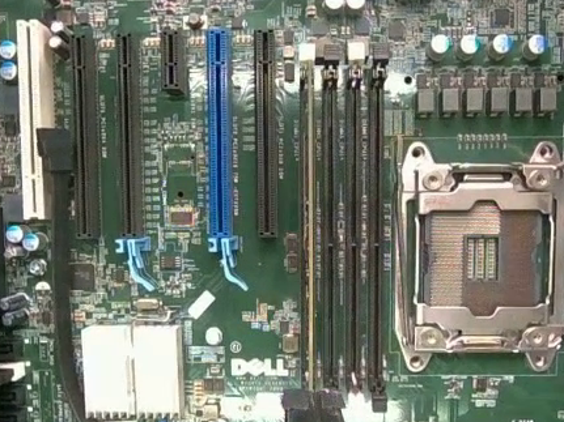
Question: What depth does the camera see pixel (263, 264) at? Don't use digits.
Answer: nine inches

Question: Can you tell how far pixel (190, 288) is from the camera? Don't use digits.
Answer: nine inches

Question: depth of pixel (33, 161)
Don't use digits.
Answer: nine inches

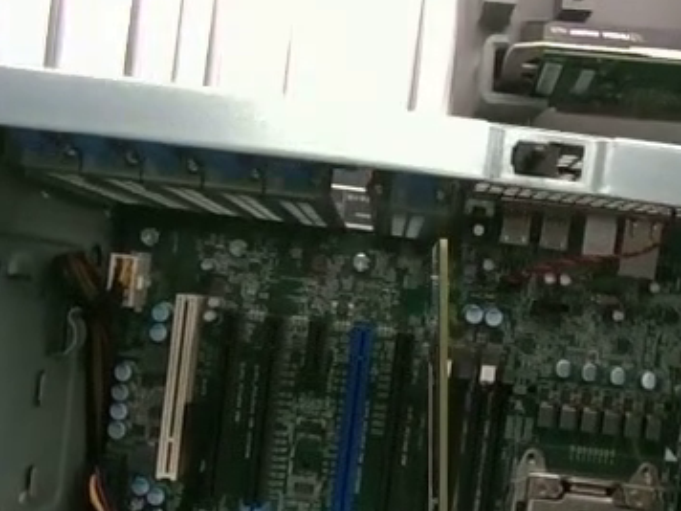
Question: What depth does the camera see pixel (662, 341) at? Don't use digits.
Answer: fourteen inches

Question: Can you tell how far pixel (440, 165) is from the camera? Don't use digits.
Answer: eight inches

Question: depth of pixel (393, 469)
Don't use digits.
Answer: fourteen inches

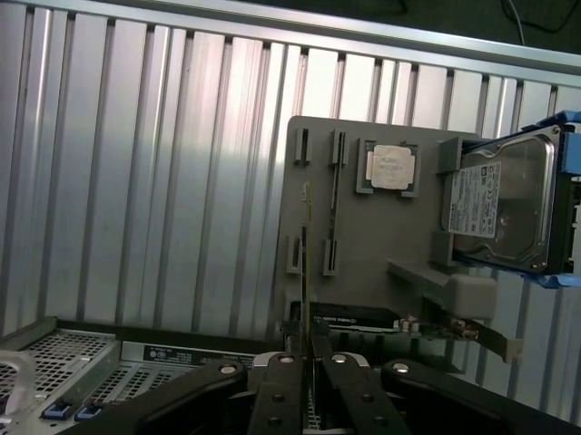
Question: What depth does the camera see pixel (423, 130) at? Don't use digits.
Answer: fifteen inches

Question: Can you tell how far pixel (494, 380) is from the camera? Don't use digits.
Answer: sixteen inches

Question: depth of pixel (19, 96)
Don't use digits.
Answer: fourteen inches

